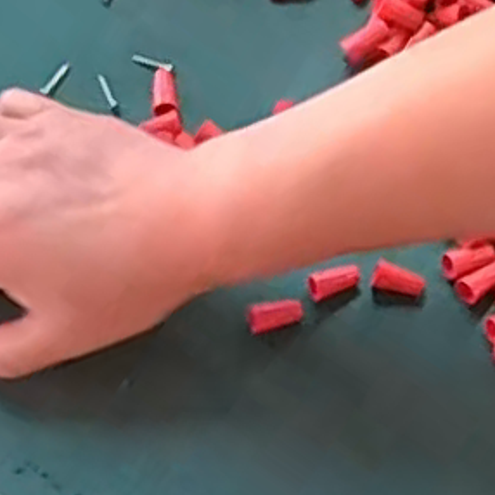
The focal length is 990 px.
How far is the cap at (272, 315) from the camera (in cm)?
43.2
